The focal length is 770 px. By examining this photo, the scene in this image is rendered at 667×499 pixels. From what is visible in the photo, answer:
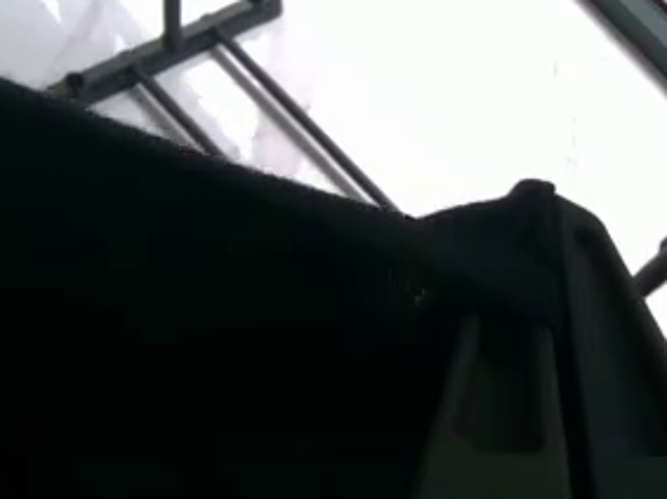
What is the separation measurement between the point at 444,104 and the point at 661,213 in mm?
406

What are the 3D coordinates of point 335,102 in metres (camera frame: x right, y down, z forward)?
(0.008, -0.229, 1.205)

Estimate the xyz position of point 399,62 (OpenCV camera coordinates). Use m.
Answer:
(0.112, -0.309, 1.258)

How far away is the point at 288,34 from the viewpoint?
124.7 centimetres

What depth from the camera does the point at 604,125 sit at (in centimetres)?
126.8

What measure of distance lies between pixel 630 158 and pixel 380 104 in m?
0.439

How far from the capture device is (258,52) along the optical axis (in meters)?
1.221

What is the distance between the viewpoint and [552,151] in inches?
48.40

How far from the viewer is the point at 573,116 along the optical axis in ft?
4.161

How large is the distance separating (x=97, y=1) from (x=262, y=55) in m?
0.250

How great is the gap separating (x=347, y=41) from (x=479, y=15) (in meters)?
0.257

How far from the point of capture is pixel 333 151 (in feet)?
3.745

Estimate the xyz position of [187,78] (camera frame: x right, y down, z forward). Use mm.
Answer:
(-208, -252, 1179)

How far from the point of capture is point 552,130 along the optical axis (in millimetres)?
1247

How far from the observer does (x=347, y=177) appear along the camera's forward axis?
1.142m

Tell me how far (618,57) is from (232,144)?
0.726 meters

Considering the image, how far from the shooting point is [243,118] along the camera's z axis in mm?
1165
